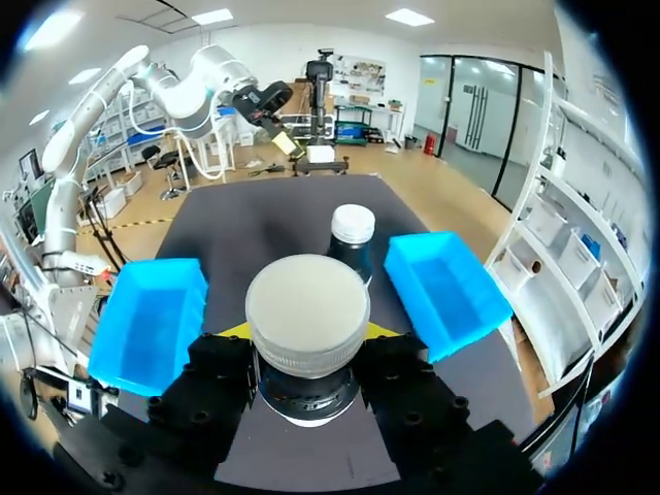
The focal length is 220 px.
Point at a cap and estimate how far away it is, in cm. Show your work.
Pixel: (354, 221)
Edge pixels: (332, 219), (373, 228)
Size in the image = sqrt((373 - 332)**2 + (228 - 219)**2) = 42 px
Real size ~ 3.9 cm
Distance from the camera = focal length * real size / size in the image = 220 * 3.9 / 42 = 20.4 cm
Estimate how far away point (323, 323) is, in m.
0.069
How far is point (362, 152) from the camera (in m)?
3.454
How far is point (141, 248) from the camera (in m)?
1.470
